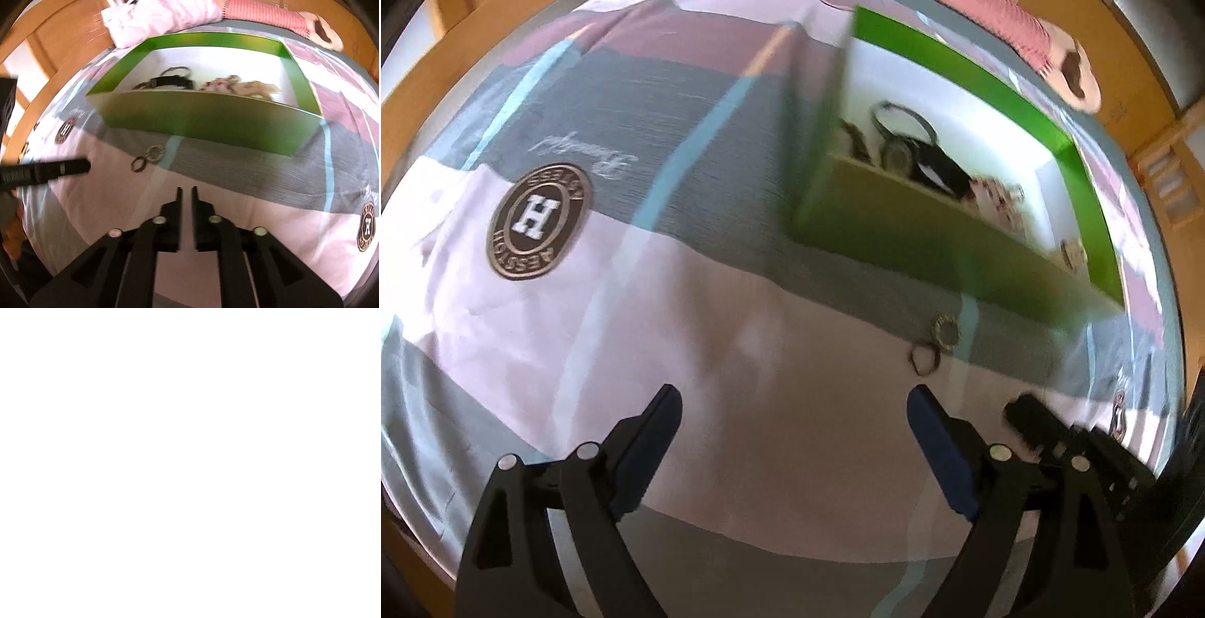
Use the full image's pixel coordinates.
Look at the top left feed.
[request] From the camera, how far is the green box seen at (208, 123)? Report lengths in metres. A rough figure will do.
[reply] Approximately 0.14 metres.
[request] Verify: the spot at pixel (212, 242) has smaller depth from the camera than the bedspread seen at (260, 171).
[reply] yes
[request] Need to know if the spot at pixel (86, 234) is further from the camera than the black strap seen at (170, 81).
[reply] no
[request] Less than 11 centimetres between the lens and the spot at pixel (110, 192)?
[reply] no
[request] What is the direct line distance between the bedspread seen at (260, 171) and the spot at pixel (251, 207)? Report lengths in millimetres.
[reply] approx 39 millimetres
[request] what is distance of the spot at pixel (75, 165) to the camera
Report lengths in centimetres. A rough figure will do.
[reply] I'd say 11 centimetres.
